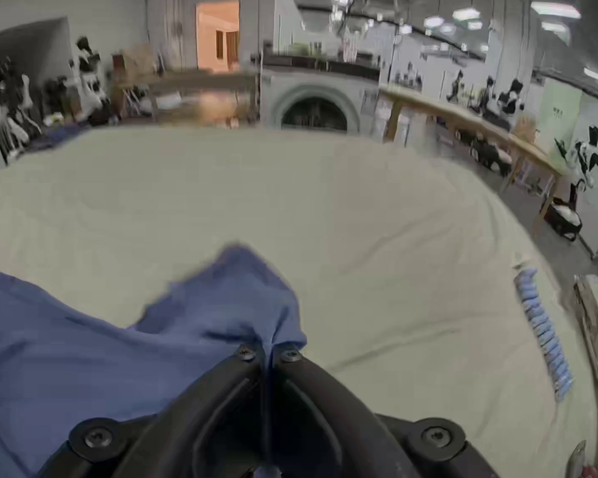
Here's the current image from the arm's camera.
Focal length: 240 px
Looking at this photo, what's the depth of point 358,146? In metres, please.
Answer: 0.690 metres.
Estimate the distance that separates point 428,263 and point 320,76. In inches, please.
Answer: 40.1 inches.
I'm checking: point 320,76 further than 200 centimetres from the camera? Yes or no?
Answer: No.
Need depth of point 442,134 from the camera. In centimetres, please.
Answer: 400.8 centimetres.
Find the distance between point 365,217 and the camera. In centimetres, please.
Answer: 40.9 centimetres.
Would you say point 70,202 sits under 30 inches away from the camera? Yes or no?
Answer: Yes.
